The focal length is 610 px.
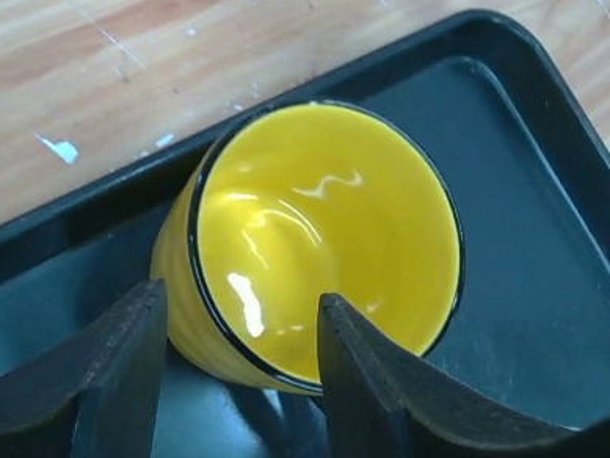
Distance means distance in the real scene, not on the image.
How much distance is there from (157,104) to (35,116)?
0.050 m

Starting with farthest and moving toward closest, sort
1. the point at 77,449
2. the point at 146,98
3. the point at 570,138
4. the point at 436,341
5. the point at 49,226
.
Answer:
1. the point at 570,138
2. the point at 146,98
3. the point at 49,226
4. the point at 436,341
5. the point at 77,449

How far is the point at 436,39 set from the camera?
0.301 meters

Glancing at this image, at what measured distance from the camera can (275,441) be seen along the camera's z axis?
0.244m

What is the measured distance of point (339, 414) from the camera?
0.382ft

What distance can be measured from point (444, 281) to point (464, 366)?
10.7 cm

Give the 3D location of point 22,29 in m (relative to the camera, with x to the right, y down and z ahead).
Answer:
(-0.116, -0.082, 0.240)

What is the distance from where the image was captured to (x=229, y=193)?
0.711 ft

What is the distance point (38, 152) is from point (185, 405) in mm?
114

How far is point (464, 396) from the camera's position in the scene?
87mm

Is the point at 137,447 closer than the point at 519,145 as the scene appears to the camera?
Yes

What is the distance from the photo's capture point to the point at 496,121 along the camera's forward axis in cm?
32.9

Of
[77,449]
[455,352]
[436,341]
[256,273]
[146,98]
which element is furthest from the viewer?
[455,352]

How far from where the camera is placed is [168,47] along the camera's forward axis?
26.5cm

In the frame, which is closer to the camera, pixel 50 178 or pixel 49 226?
pixel 49 226

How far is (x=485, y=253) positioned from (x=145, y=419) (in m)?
0.221

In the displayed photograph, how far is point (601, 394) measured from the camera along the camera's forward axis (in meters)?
0.316

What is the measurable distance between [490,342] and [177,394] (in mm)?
149

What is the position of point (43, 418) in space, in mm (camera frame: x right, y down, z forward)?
(-29, 21, 65)

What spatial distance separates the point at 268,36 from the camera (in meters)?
0.286

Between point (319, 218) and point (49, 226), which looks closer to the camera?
point (49, 226)

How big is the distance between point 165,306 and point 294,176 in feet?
0.281

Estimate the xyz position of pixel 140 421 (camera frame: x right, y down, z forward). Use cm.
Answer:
(-3.3, 3.8, 11.9)
